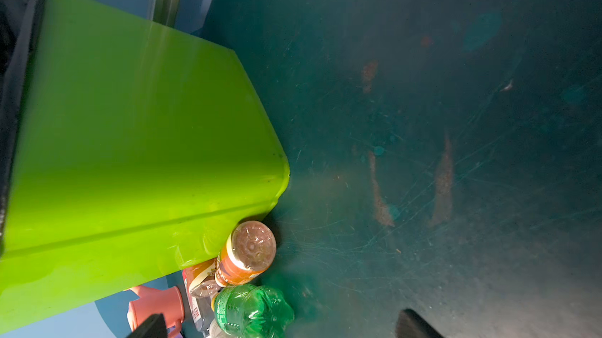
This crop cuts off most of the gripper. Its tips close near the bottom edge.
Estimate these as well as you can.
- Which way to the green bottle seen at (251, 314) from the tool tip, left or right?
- Left
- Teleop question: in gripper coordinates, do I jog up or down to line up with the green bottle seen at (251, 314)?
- Down
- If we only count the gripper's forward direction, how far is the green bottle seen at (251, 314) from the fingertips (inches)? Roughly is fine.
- 5 inches
